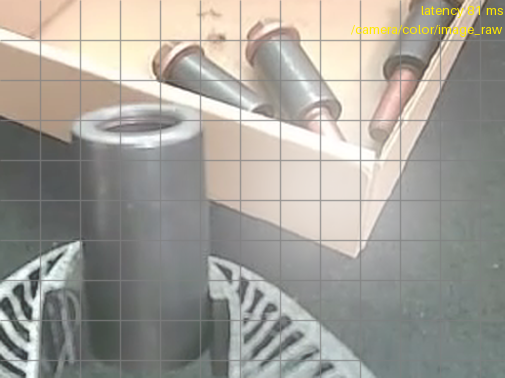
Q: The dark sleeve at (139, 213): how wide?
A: Just about 19 millimetres.
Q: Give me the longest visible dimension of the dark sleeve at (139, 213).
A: Approximately 42 millimetres.
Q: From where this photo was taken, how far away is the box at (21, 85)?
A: Around 265 millimetres.
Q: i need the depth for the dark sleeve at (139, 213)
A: 112 millimetres.
